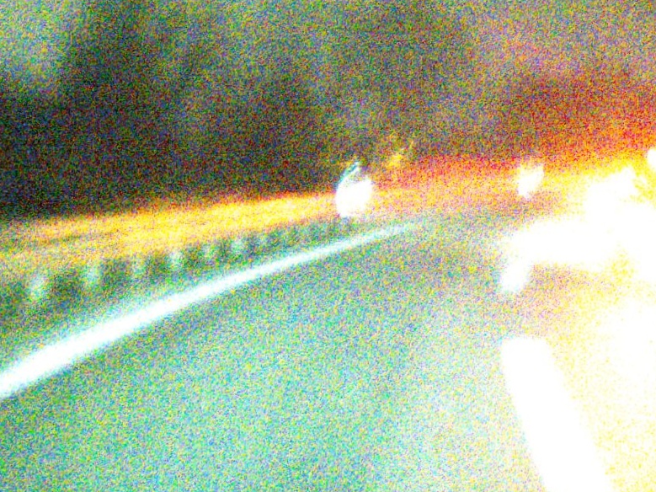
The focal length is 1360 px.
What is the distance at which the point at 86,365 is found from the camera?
11.0 metres

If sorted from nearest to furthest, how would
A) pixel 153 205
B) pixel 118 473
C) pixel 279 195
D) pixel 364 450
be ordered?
pixel 118 473, pixel 364 450, pixel 153 205, pixel 279 195

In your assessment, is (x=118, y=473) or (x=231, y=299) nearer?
(x=118, y=473)

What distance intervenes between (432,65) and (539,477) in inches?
2262

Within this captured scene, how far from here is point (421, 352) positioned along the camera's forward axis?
11.5 m

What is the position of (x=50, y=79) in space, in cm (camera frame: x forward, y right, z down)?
(2856, -575, -330)

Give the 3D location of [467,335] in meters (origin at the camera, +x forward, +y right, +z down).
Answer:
(12.99, 1.34, 0.81)

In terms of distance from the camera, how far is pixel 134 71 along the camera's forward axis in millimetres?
36383

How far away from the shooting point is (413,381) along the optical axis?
10320 millimetres

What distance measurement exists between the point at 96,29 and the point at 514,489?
34.9m

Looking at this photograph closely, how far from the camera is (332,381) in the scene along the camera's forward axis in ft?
33.4

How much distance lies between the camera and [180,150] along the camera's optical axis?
34.2 m

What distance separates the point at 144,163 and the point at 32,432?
2308 cm

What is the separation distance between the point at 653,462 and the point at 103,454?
3011 mm

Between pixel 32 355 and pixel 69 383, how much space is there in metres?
1.47

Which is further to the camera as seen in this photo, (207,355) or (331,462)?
(207,355)

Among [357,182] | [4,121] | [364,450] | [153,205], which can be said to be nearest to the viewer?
[364,450]

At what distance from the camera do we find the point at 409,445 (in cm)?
782

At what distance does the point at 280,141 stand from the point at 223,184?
2.89 m

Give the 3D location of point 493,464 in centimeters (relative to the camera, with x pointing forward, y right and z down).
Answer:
(730, 88, 111)

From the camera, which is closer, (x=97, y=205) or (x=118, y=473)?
(x=118, y=473)

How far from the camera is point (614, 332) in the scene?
13.5m

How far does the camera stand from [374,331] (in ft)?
43.4
